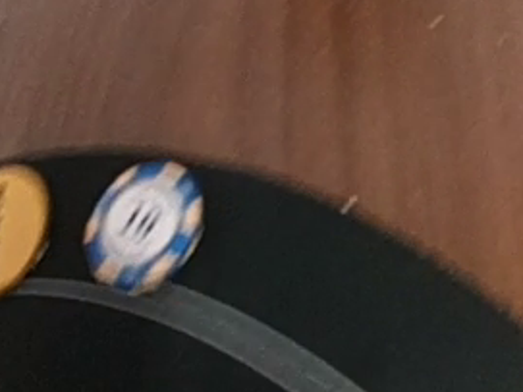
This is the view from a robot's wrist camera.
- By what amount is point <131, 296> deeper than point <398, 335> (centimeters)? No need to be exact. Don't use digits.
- three centimetres
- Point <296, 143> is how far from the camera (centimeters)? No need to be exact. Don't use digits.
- twenty-one centimetres
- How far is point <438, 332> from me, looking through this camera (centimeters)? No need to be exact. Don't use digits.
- seventeen centimetres
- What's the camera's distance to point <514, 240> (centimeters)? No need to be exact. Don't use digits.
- eighteen centimetres
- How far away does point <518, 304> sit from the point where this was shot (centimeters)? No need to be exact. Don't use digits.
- seventeen centimetres
